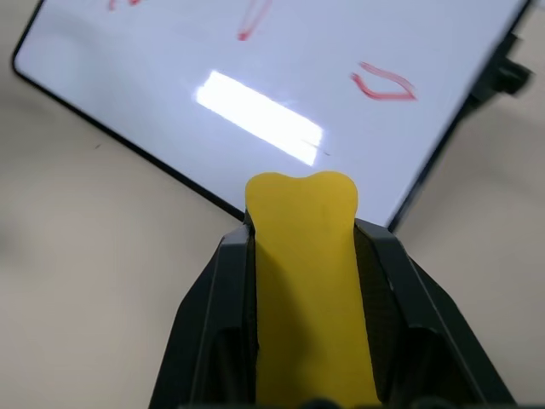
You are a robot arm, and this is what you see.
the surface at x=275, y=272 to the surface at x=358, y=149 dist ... 9.9 centimetres
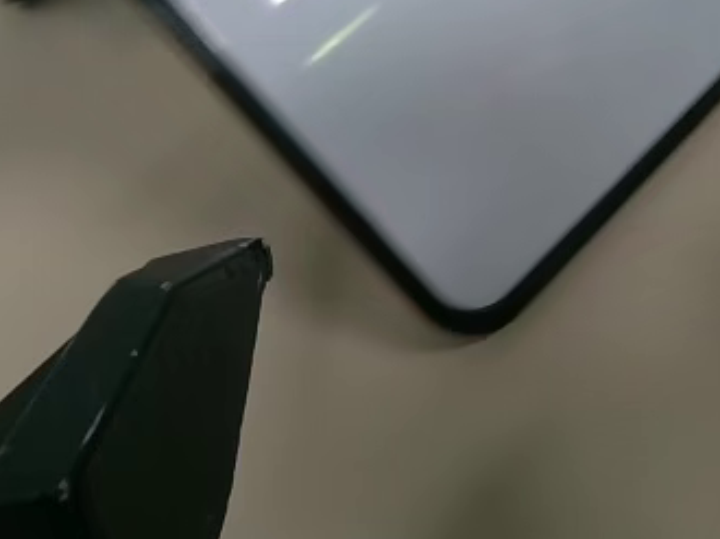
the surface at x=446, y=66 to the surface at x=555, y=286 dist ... 4.2 centimetres
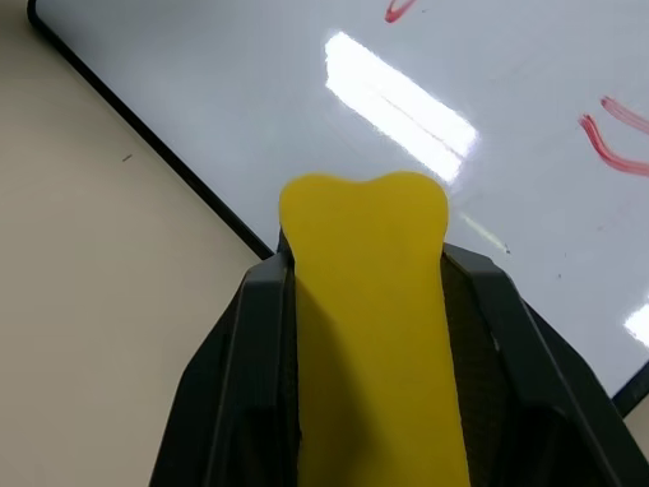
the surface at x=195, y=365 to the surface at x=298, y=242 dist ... 3.4 centimetres
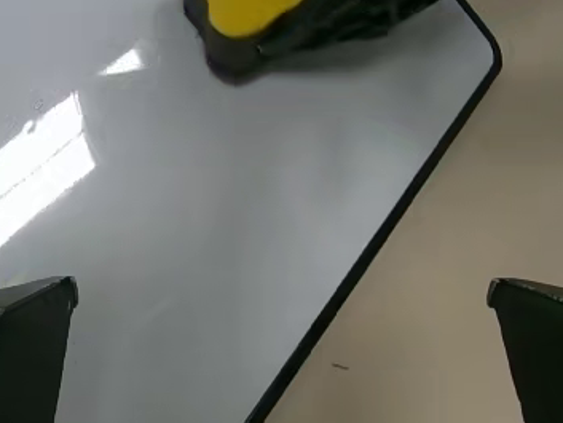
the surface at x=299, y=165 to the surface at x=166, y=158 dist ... 4.1 centimetres
